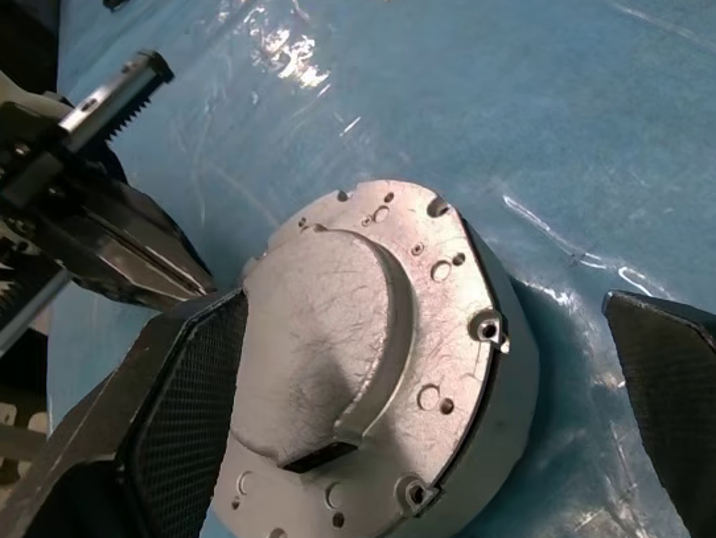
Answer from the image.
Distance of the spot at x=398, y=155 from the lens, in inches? I'd estimate 8.1 inches.
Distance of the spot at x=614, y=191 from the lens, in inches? I'd estimate 5.8 inches.
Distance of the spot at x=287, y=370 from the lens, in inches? I'd estimate 4.7 inches.
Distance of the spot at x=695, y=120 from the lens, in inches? I'd estimate 5.6 inches.
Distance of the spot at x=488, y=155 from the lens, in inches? I'd estimate 7.1 inches.
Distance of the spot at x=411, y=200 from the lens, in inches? I'd estimate 5.2 inches.
